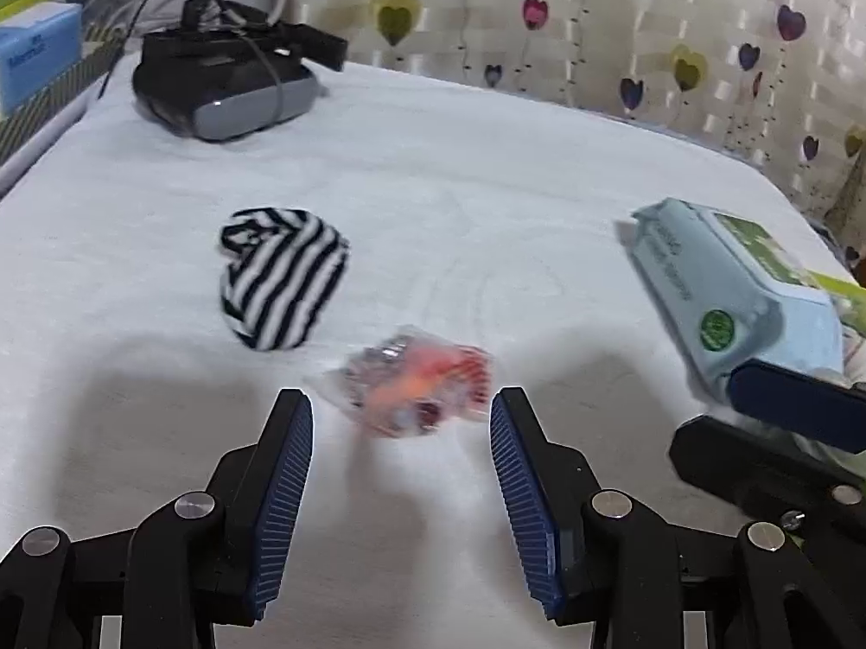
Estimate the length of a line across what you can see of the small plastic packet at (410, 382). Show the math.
Physical span ≈ 6.7 cm
Edges: (337, 404), (489, 360)
Span in the image = √((489 - 337)² + (404 - 360)²) = 158 px
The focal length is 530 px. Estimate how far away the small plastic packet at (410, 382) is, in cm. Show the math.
Depth = focal length · physical span / span in the image = 530 · 6.7 / 158 = 22.5 cm
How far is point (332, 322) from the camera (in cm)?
25.7
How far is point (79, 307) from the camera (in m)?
0.230
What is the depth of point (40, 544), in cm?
6.1
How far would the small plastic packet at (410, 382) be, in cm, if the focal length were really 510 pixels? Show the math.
Depth = focal length · physical span / span in the image = 510 · 6.7 / 158 = 21.6 cm
